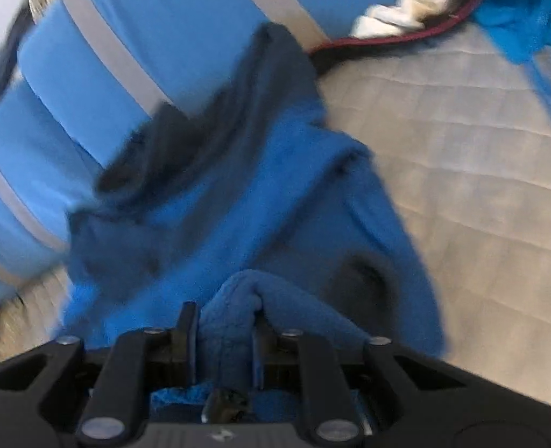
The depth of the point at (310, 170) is 32.0 centimetres.
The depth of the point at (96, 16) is 43.9 centimetres.
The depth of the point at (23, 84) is 56.5 centimetres.
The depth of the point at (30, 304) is 78.6 centimetres.
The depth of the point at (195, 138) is 46.0 centimetres.
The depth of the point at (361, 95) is 40.3 centimetres.
